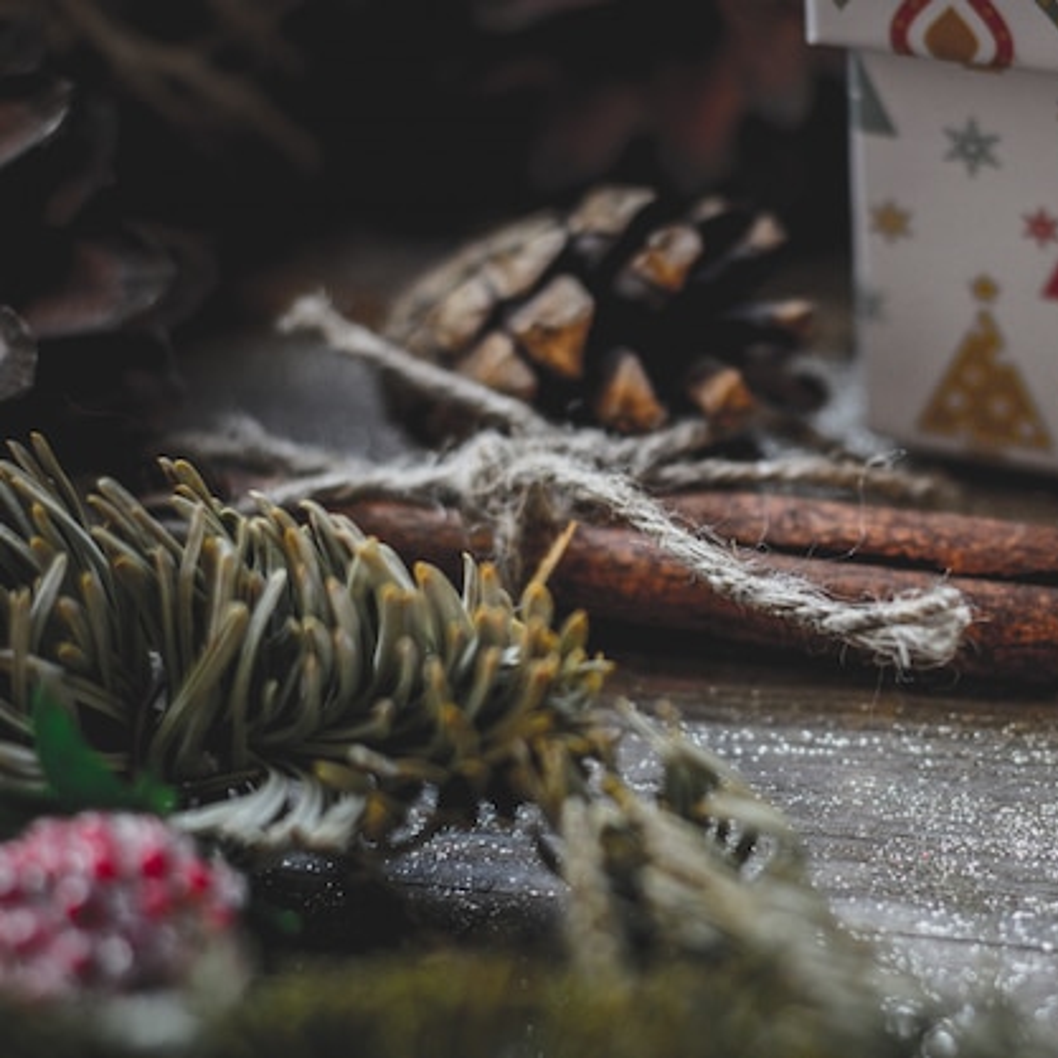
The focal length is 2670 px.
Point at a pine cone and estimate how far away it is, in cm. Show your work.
Pixel: (610, 315)
Endpoints: (386, 326), (808, 310)
Size in the image = sqrt((808 - 386)**2 + (326 - 310)**2) = 422 px
Real size ~ 4.9 cm
Depth = focal length * real size / size in the image = 2670 * 4.9 / 422 = 31.0 cm
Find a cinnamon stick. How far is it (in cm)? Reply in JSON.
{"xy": [813, 549], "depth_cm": 29.6}
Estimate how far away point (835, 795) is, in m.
0.28
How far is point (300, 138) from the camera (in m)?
0.37
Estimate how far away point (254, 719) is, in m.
0.25
